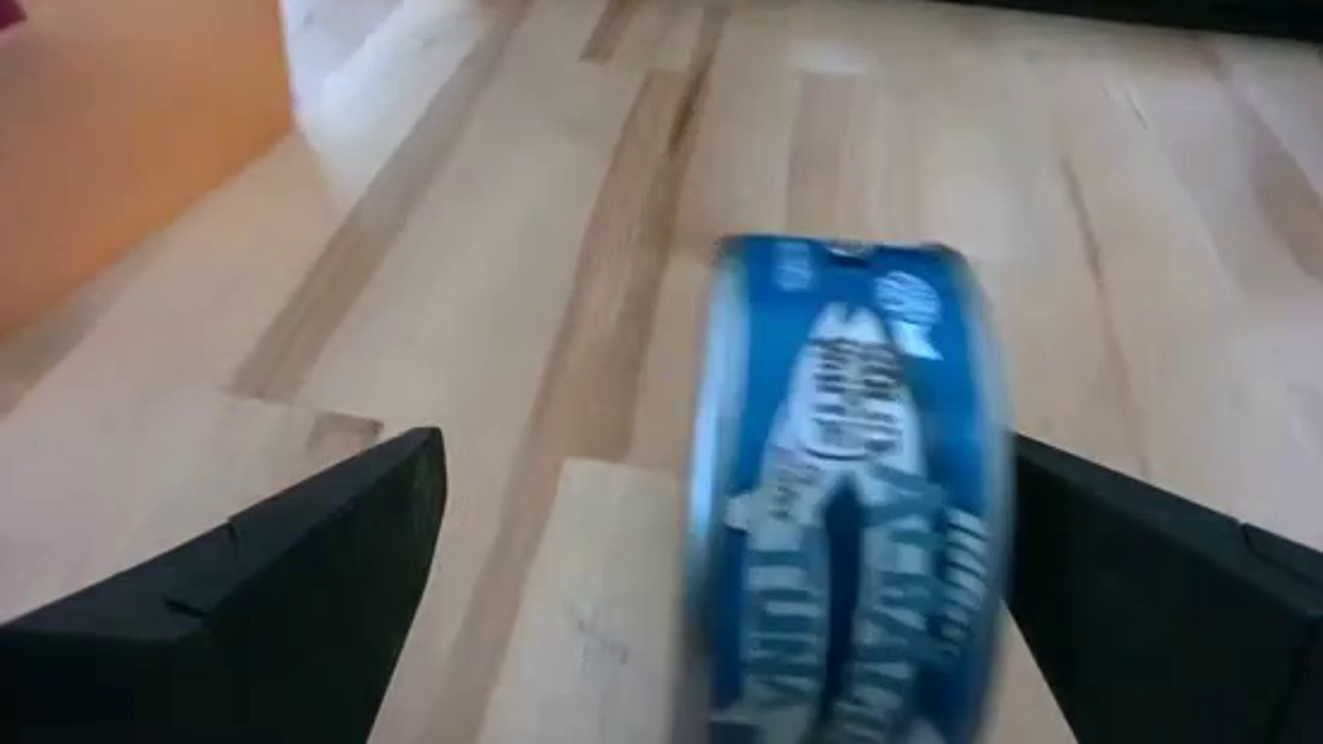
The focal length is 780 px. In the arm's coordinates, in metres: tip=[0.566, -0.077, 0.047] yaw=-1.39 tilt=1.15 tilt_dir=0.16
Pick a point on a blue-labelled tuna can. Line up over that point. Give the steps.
Blue-labelled tuna can: pixel (851, 478)
Where the gripper would land: (712, 454)
Gap right in the image ~ 0.011 m
Gap up in the image ~ -0.018 m
Image right, in the arm's axes = (cos(yaw), sin(yaw)) = (cos(-1.39), sin(-1.39)) = (0.180, -0.984)
Image up, in the arm's axes = (-sin(yaw), cos(yaw)) = (0.984, 0.180)
Move = gap right * image right + gap up * image up = 0.011 * (0.180, -0.984) + (-0.018) * (0.984, 0.180) = (-0.016, -0.014) m
Goal = tip + move = (0.566, -0.077) + (-0.016, -0.014) = (0.550, -0.091) m
Distance to move = sqrt((-0.016)**2 + (-0.014)**2) = 0.021 m
Already lined up (within 0.02 m)? 0.021 >= 0.02, so no
